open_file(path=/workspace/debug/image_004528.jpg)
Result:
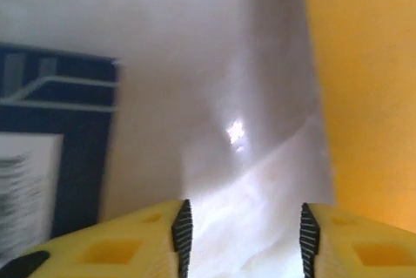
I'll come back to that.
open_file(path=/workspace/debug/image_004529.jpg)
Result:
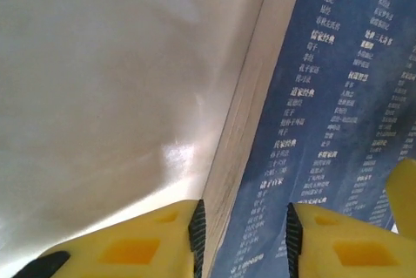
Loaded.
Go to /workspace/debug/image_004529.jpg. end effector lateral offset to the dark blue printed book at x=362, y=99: Right: 4 cm.
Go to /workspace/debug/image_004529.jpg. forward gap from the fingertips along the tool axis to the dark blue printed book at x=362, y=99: 4 cm.
